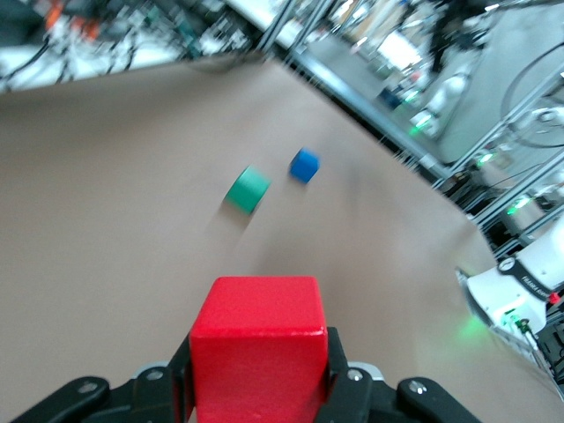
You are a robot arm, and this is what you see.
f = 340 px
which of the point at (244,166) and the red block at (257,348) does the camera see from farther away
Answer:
point at (244,166)
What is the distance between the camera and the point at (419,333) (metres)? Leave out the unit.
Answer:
0.622
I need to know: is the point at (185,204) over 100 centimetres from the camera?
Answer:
no
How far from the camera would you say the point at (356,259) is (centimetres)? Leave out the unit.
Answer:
67.6
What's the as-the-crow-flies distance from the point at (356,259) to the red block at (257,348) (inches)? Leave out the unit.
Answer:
22.8
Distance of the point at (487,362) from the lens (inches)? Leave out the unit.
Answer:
27.4
